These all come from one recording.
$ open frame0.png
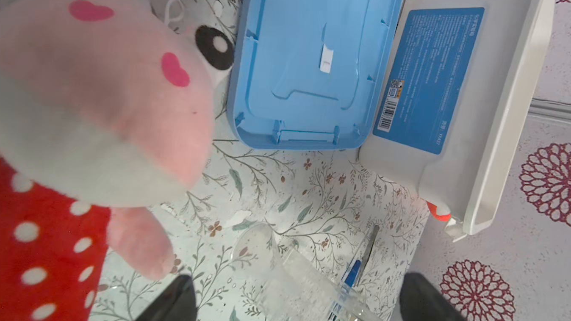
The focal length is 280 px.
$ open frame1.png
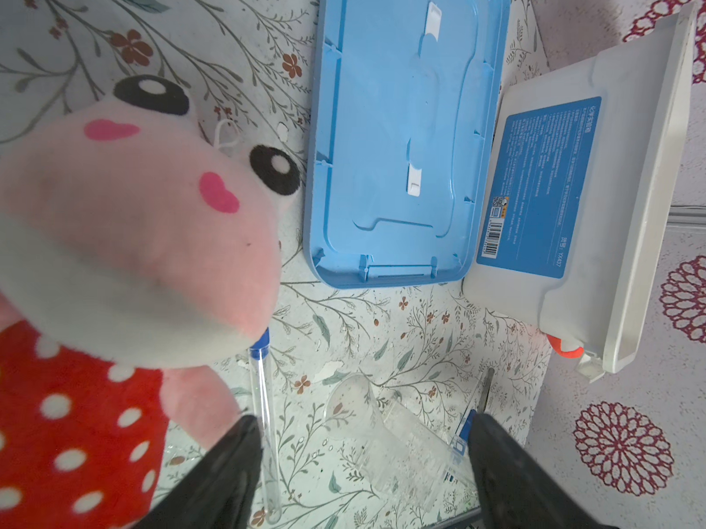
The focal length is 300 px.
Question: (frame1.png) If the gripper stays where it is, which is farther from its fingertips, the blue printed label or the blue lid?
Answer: the blue printed label

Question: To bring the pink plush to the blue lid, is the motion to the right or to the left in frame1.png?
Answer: right

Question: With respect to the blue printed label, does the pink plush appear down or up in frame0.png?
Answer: down

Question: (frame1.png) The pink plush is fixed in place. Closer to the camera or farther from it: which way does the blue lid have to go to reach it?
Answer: closer

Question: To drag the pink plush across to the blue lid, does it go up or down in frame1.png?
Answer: up

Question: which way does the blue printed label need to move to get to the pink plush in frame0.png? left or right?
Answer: left

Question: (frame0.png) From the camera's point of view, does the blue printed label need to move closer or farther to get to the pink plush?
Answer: closer

